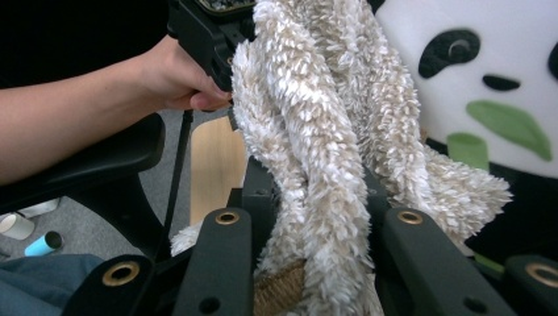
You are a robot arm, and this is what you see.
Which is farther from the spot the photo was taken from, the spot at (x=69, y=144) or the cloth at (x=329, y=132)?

The spot at (x=69, y=144).

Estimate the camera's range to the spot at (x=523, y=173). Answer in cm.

Approx. 8.6 cm.

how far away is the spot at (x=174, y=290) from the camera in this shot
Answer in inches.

Approx. 2.6 in.

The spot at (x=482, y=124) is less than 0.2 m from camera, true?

Yes.

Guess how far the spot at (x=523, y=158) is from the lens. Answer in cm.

Approx. 8.4 cm.

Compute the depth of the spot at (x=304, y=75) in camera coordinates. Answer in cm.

Approx. 8.1 cm.

